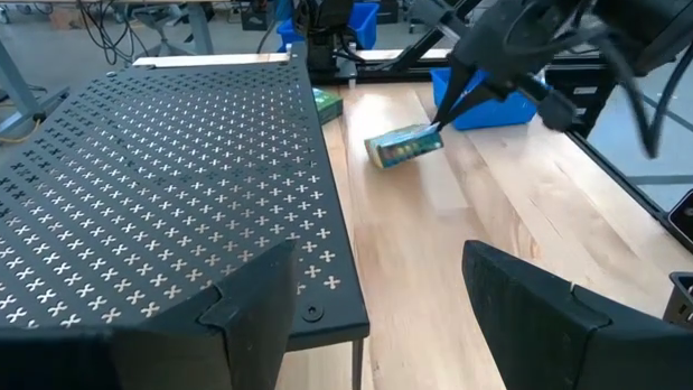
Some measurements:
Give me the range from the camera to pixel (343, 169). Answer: Maybe 0.469 meters.
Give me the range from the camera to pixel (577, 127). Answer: Maybe 0.548 meters.
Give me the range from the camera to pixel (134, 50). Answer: Maybe 2.845 meters.
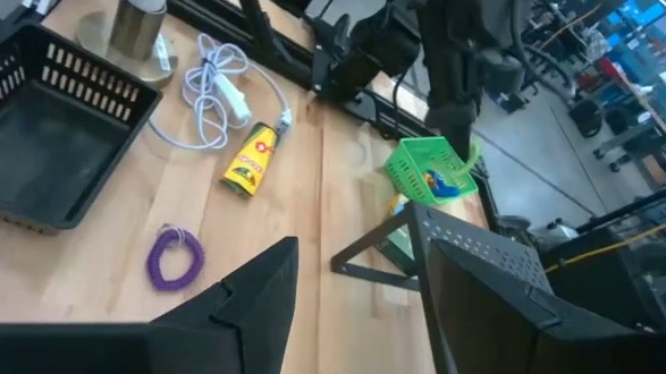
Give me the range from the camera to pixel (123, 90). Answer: Maybe 0.334 meters.
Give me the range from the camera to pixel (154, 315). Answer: Maybe 0.290 meters.
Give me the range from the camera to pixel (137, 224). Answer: Maybe 0.317 meters.
